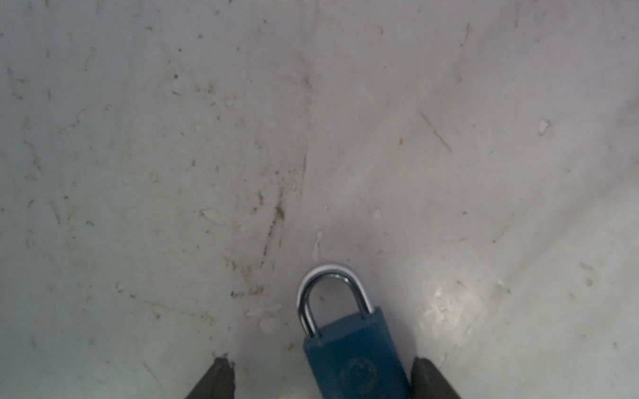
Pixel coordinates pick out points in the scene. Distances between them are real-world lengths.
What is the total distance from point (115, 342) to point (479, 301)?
115mm

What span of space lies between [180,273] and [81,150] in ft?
0.151

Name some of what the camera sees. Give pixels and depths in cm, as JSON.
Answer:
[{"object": "small blue padlock", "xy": [352, 373], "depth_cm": 9.0}, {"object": "marble table", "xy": [518, 163], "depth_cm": 9.1}]

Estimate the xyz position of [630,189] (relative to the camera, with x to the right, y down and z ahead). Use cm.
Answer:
(9.0, -0.3, 9.0)

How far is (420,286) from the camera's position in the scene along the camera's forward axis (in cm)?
9.6

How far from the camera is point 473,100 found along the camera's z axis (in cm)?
9.0

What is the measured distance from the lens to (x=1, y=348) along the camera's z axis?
10.5cm

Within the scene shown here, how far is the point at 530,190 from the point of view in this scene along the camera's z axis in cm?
9.2

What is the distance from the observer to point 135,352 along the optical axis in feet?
0.338

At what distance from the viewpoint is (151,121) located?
0.096 meters

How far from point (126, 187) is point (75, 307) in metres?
0.040

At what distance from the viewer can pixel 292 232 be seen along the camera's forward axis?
97 millimetres

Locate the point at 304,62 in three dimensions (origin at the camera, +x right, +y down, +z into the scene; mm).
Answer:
(-4, -37, 92)

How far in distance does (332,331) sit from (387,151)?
2.05 inches

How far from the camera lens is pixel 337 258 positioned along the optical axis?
0.318 feet
